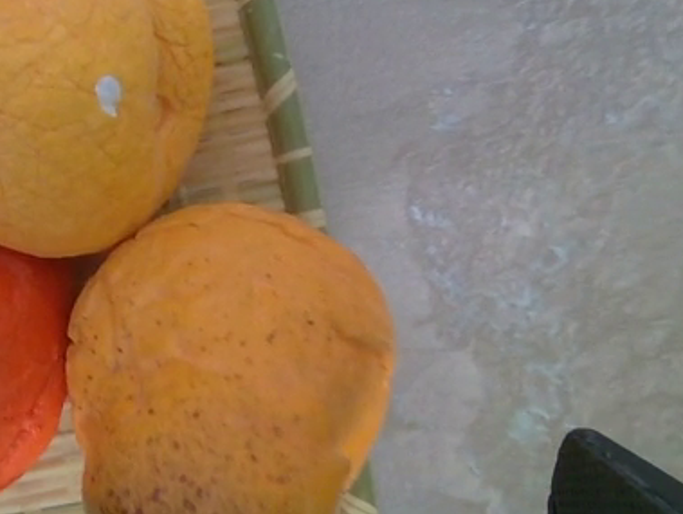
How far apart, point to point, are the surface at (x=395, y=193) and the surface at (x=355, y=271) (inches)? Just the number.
1.9
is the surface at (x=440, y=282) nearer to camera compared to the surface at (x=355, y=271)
no
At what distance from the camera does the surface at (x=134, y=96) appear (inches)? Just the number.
4.5
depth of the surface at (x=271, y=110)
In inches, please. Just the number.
6.5
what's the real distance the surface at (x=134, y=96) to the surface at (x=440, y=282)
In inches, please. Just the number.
3.8
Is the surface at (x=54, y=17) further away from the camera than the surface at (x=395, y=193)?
no
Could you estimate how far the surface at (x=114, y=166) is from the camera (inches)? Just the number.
4.5
